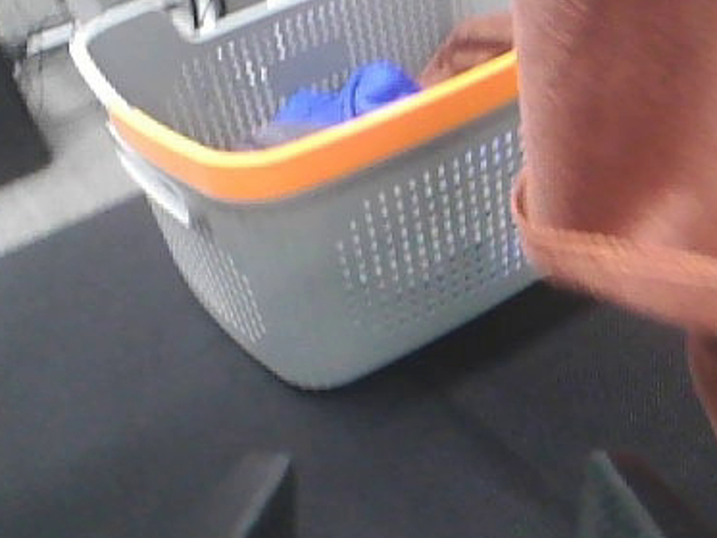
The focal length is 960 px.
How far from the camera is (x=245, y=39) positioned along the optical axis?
693 mm

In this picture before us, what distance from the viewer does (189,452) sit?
0.607 m

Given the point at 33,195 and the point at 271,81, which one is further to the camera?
the point at 33,195

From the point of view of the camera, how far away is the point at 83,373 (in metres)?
0.680

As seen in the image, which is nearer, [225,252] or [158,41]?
[225,252]

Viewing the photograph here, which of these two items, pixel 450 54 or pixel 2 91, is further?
pixel 2 91

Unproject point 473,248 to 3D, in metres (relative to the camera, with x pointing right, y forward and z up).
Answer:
(0.070, 0.582, 0.012)

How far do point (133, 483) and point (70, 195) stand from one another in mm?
1784

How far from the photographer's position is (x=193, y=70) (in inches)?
27.09

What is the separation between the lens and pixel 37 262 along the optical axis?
2.604 ft

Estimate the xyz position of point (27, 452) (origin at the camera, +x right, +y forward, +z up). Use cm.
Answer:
(-20.7, 62.9, -11.6)

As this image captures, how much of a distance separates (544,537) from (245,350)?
25.2cm

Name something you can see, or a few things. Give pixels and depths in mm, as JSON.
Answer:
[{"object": "basket", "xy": [341, 229], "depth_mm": 517}]

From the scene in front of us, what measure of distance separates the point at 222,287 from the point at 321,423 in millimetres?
106

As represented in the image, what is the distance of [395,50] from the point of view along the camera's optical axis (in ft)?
2.440

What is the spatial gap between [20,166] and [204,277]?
6.179ft

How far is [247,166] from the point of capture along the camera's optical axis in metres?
0.481

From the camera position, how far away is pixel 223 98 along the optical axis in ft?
2.314
